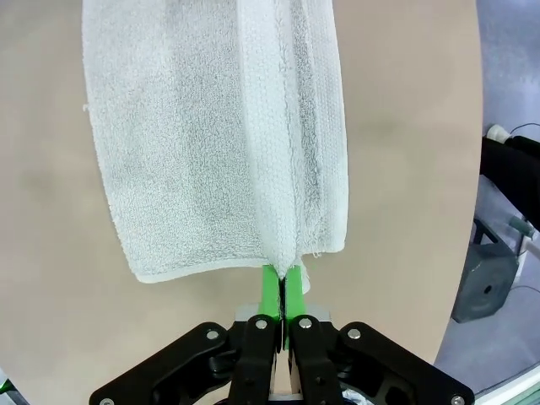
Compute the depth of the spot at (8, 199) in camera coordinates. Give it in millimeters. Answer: 191 mm
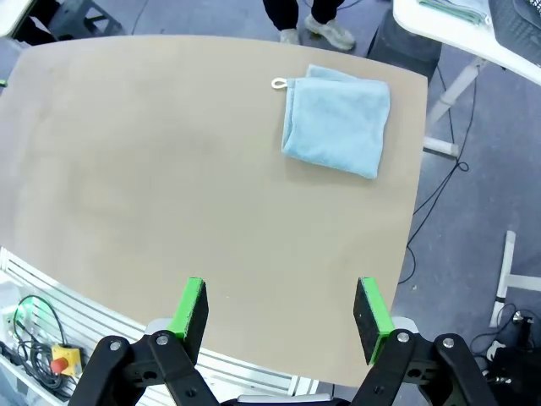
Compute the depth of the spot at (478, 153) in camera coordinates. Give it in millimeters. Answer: 1338 mm
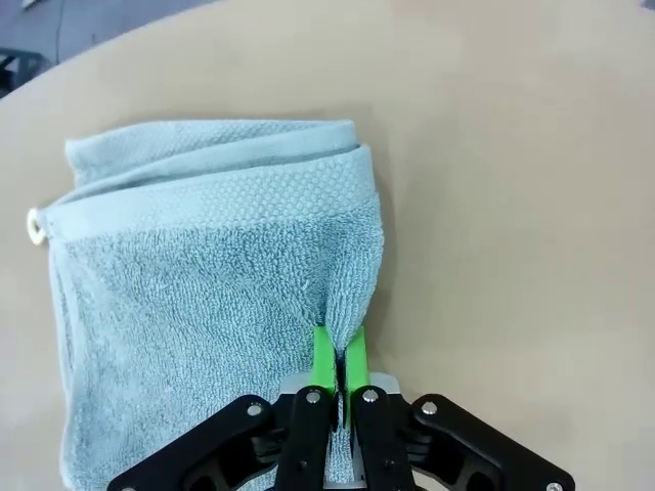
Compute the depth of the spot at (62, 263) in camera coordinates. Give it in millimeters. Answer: 158 mm
